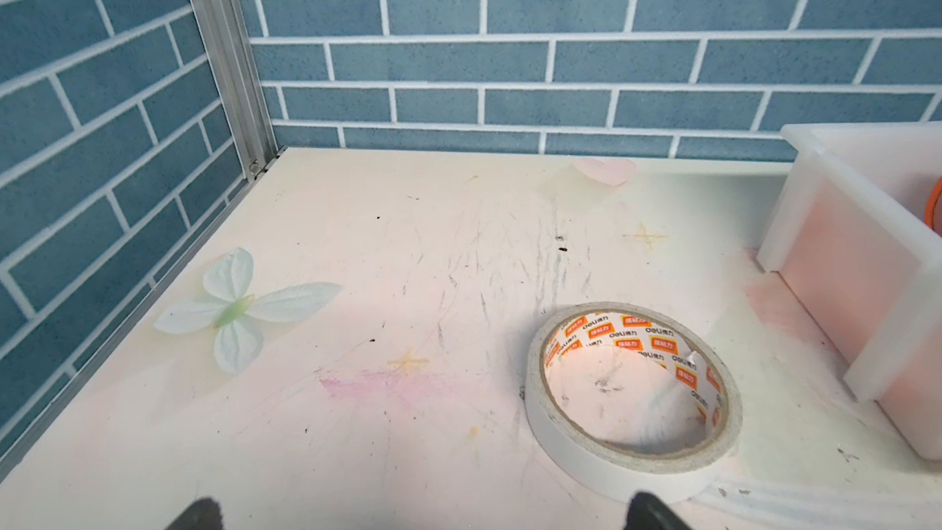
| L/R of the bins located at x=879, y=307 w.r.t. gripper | Right. |
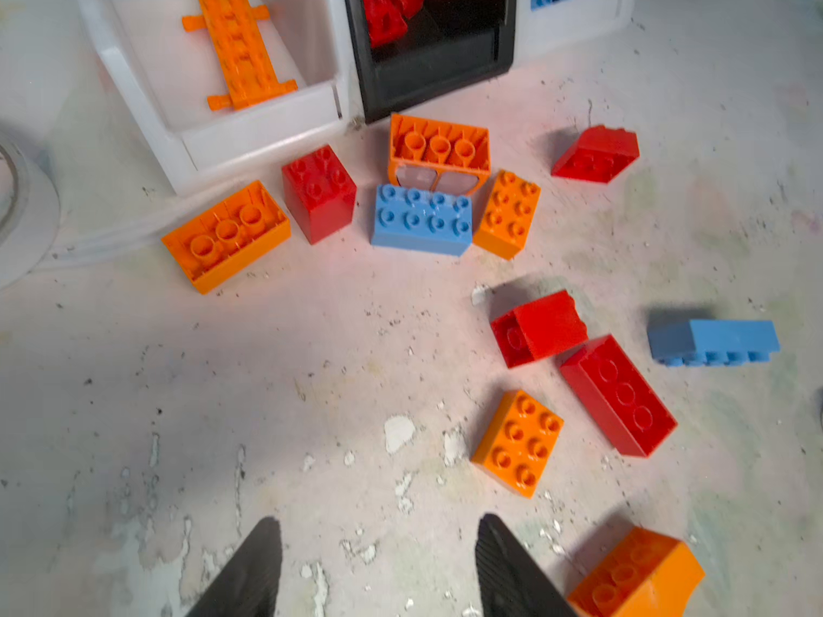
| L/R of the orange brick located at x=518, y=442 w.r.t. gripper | Right. |
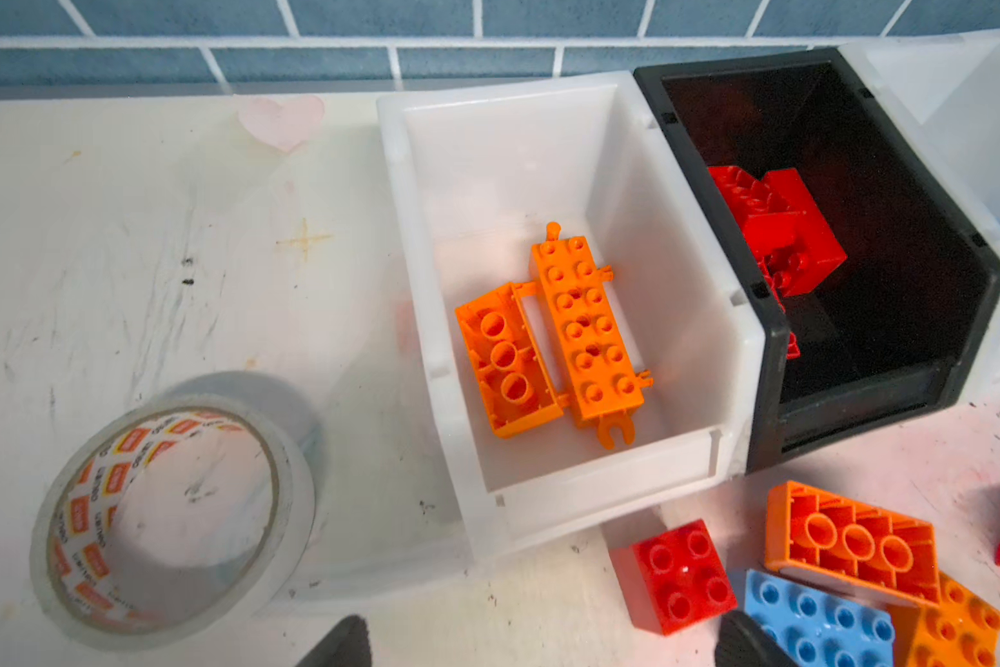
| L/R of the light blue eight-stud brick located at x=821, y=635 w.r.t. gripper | Right. |
